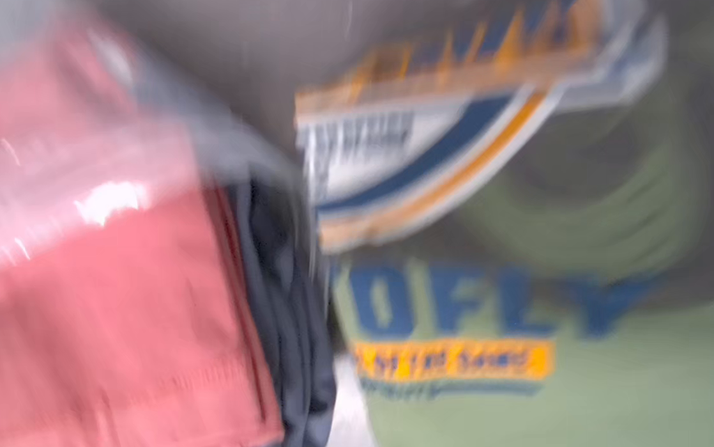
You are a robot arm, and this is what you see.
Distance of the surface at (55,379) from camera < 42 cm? Yes.
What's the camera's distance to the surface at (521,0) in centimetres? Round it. 15
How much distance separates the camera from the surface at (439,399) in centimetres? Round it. 15
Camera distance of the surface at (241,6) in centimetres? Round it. 17
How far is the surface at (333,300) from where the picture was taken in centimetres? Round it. 18
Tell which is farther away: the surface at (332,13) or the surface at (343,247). surface at (332,13)
